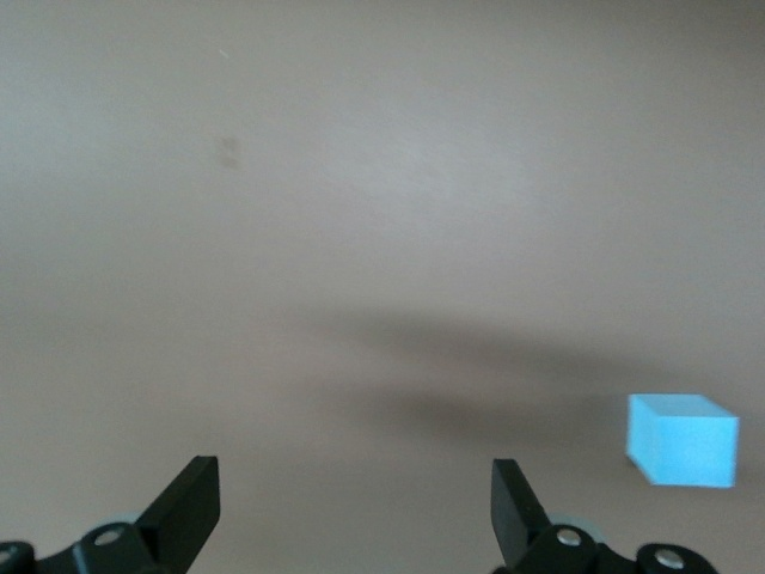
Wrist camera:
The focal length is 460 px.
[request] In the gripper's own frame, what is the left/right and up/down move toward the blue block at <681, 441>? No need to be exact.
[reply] Move the gripper 26 centimetres to the right and 8 centimetres down.
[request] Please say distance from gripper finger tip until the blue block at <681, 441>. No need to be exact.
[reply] Looks like 35 centimetres.
